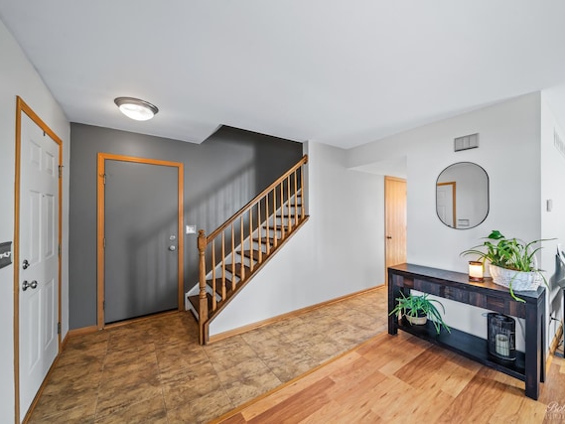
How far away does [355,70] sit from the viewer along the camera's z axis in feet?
5.79

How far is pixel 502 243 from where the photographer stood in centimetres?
199

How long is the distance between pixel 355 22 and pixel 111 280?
11.5 ft

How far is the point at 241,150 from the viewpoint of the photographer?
13.0 feet

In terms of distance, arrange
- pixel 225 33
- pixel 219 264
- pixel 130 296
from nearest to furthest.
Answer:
pixel 225 33
pixel 130 296
pixel 219 264

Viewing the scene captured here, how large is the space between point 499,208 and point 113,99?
3.70m

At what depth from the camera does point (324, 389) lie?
1.84 meters

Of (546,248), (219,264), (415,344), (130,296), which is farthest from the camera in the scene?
(219,264)

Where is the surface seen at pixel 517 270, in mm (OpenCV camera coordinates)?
(1887, 469, 1872)

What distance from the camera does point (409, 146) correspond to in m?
2.90

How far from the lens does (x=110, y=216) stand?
9.77 ft

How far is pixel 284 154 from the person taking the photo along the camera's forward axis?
14.7 feet

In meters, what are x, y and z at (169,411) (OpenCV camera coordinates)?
(-0.77, 1.37, 1.68)

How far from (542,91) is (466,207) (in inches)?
43.4

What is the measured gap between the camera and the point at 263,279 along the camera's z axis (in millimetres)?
2965

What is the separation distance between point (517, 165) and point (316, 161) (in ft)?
7.09

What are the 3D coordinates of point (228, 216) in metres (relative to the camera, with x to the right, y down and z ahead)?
(-0.83, 0.08, 3.80)

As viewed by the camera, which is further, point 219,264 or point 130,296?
point 219,264

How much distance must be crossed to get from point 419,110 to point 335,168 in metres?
1.46

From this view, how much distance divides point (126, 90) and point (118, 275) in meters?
2.14

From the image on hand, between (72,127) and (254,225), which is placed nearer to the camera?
(72,127)

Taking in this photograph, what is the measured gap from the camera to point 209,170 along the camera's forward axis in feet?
12.0

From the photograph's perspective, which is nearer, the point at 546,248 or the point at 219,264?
the point at 546,248
